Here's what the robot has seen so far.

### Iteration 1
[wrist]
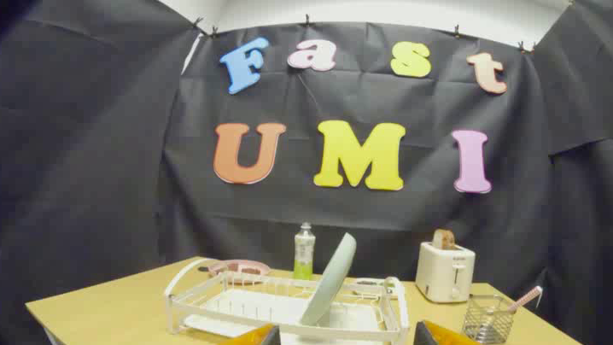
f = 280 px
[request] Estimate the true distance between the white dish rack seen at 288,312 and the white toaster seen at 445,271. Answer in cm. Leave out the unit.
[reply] 42.8

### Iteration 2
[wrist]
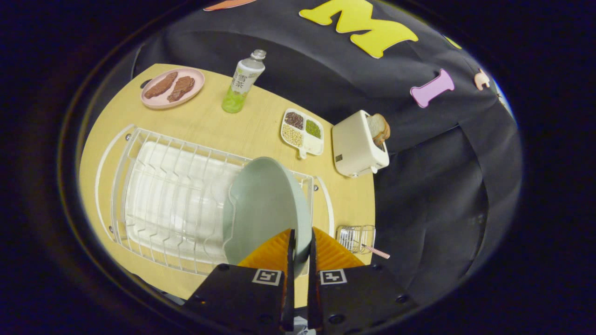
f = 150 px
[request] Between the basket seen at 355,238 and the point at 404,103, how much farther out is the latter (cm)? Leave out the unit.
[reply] 15.3
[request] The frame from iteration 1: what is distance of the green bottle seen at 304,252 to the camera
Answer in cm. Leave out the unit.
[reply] 77.8
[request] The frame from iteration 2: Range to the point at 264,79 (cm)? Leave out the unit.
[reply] 50.8
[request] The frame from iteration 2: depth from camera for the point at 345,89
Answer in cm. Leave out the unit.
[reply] 53.7
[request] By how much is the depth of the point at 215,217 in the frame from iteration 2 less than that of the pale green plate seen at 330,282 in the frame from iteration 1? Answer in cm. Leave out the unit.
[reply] 16.2
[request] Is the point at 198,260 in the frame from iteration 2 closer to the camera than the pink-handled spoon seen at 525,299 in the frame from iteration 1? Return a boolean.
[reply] true
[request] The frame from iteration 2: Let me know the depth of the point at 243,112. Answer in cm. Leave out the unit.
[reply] 40.6
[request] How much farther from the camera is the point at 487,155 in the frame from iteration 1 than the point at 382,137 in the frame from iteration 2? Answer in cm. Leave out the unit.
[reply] 56.9
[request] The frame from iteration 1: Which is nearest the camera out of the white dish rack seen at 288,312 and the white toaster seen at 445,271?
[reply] white dish rack
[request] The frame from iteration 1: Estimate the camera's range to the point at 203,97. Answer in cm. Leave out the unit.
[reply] 126.0
